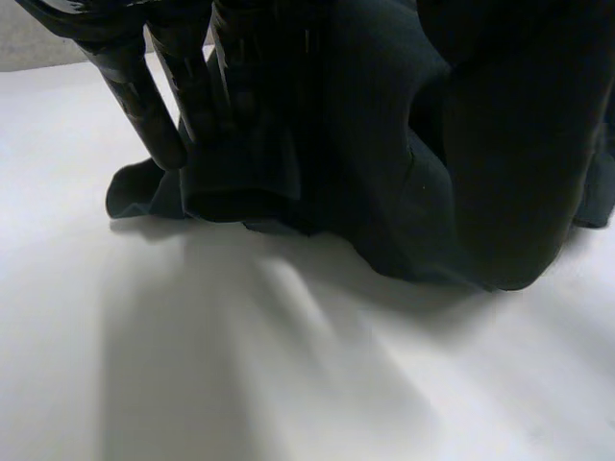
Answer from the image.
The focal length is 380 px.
[request] How far are the point at <91, 85> and the point at <15, 90> from each other in cm? Just the number.
[reply] 10.3
[request] How far away does the point at <96, 138> sit from the point where this was shot in cm? Just the number.
[reply] 46.2
[request] Is the point at <69, 81> nearer to the camera than the point at <83, 139>, or the other way round?
[reply] point at <83, 139>
[request] Tell me the distance from the viewpoint to the point at <104, 124>. Use cm. Just the number.
[reply] 48.8
[request] Tell me the distance from the viewpoint to the point at <15, 90>. Use cm. Just the number.
[reply] 54.9
[request] What distance separates the point at <61, 86> from the camera in cm? Just the number.
[reply] 56.1
[request] Estimate how far from the lens the point at <91, 85> is. Use cm. Just the number.
[reply] 56.8
